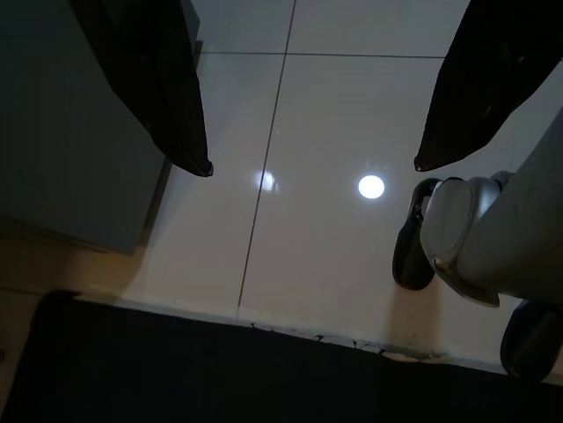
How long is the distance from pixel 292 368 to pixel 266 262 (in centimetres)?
19.7

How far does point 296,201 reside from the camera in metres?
0.699

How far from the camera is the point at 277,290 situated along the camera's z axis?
659mm

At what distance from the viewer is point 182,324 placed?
668 mm

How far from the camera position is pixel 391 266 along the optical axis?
0.634 m

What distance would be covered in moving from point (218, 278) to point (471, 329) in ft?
1.510

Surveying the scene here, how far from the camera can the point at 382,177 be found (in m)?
0.674

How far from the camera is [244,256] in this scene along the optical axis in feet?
2.262

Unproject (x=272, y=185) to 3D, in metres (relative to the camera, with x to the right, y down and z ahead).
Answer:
(-0.021, -0.061, 0.711)

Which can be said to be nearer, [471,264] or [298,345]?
[471,264]

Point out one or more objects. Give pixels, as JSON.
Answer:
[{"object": "tiled floor", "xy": [317, 115]}]

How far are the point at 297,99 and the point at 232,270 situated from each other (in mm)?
384

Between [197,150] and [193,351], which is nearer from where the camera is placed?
[197,150]

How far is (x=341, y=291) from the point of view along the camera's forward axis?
0.641 meters

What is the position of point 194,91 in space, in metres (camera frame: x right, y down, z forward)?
(-0.022, -0.032, 0.089)

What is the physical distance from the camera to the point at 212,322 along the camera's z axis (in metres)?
0.661

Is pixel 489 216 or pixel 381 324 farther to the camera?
pixel 381 324

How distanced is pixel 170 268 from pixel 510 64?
2.307 ft
